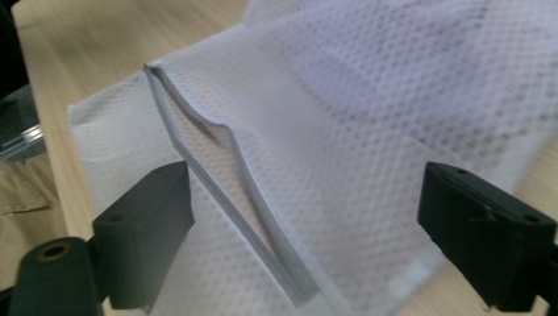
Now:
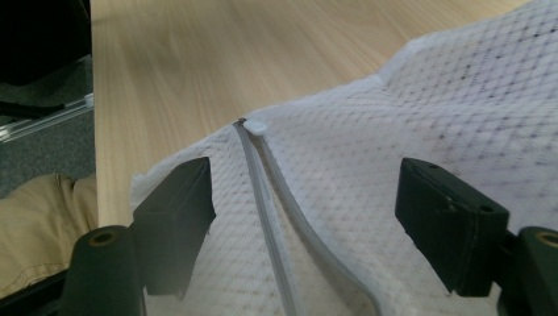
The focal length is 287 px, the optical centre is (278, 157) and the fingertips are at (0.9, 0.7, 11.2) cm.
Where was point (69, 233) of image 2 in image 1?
[26, 187]
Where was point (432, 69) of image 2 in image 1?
[270, 9]
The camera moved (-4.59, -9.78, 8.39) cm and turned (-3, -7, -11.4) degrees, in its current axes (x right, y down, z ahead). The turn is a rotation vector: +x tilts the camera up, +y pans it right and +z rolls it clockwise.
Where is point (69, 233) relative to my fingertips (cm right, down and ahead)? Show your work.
Match in image 1: (26, 187)
Lens distortion: small
Without the rotation = (26, 187) rotated by (3, 7, 11.4) degrees = (83, 127)
Parallax in y = 127 − 233 = -106 px
Pixels from centre = 127 − 157 = -30 px
Depth = (focal length × move down − pixels from centre × move ahead) ÷ parallax = (287 × (-9.78) − (-30) × 8.39) ÷ (-106) = (-2806.86 − (-251.7)) ÷ (-106) = -2555.16 ÷ (-106) = 24.1 cm
Right of the camera ≈ -17.8 cm
Down from the camera ≈ 6.5 cm
Offset = (right, down, depth) − fingertips = (-17.8, 6.5, 24.1) − (0.9, 0.7, 11.2) = (-18.7, 5.8, 12.9) cm
Is that point where the fingertips would close? no
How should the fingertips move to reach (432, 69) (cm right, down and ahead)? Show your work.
Match in image 1: (270, 9)
Lens distortion: small
Without the rotation = (270, 9) rotated by (3, 7, 11.4) degrees = (337, -7)
Parallax in x = 337 − 432 = -95 px
Pixels from centre = 337 − 278 = 59 px
Depth = (focal length × move right − pixels from centre × move ahead) ÷ parallax = (287 × (-4.59) − 59 × 8.39) ÷ (-95) = (-1317.33 − 495.01) ÷ (-95) = -1812.34 ÷ (-95) = 19.1 cm
Right of the camera = (x − centre x) × depth ÷ focal length = (432 − 278) × 19.1 ÷ 287 = 10.2 cm
Down from the camera = (y − centre y) × depth ÷ focal length = (69 − 157) × 19.1 ÷ 287 = -5.9 cm
Offset = (right, down, depth) − fingertips = (10.2, -5.9, 19.1) − (0.9, 0.7, 11.2) = (9.3, -6.6, 7.9) cm
Is that point where the fingertips would close? no
